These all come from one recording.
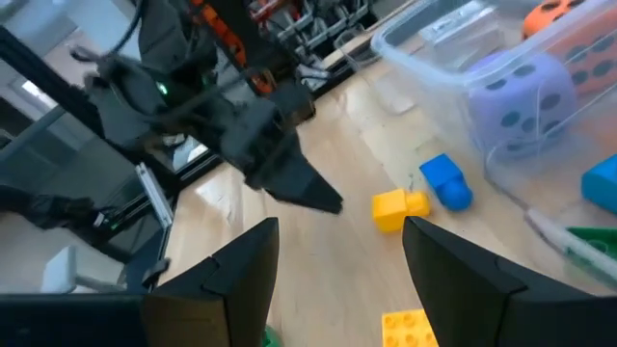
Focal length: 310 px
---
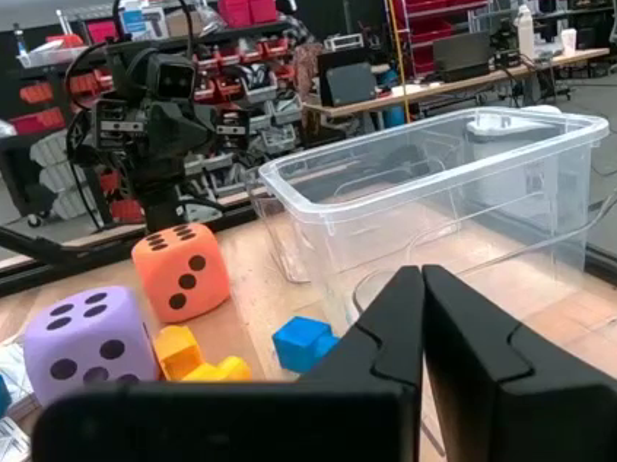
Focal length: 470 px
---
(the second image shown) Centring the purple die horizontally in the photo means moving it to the right.
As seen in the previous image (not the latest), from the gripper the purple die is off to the right.
